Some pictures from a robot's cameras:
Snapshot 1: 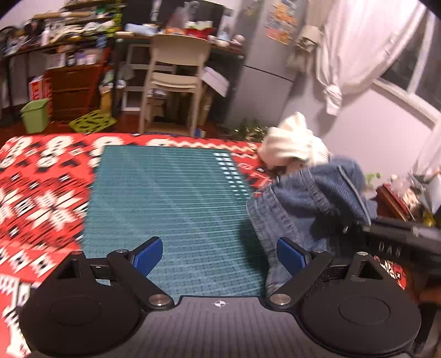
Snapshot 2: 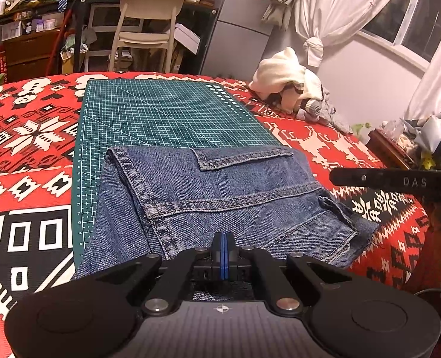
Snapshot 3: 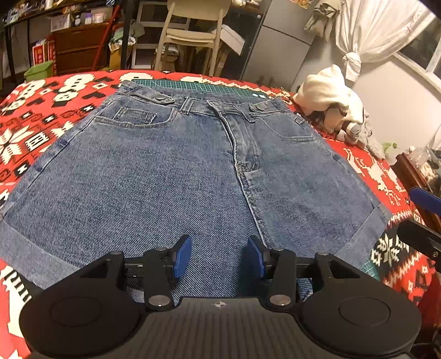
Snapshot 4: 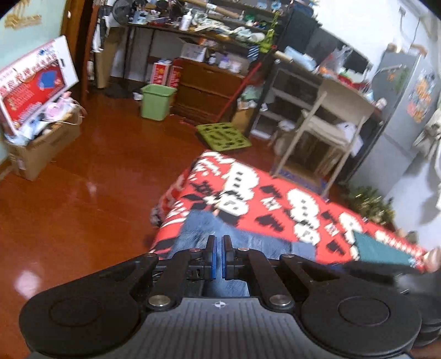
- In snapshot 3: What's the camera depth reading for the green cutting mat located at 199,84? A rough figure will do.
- About 382 millimeters.
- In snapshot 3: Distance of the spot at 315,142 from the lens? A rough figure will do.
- About 334 millimeters.
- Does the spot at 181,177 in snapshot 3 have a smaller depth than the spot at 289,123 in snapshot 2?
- Yes.
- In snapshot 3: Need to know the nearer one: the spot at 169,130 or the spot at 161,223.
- The spot at 161,223.
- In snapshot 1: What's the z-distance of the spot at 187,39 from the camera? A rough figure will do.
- About 879 millimeters.
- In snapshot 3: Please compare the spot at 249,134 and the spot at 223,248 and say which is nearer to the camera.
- The spot at 223,248.
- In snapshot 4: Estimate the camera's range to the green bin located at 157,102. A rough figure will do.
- About 1364 millimeters.
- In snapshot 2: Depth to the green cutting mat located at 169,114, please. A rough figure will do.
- About 330 millimeters.
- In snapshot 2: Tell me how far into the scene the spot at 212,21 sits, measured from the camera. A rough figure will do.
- About 1349 millimeters.
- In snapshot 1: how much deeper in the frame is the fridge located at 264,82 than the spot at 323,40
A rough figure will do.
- About 404 millimeters.
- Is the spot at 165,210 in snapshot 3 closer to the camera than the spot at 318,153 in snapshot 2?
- Yes.
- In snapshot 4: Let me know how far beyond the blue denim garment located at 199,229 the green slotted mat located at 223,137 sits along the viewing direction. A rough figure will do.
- About 1205 millimeters.
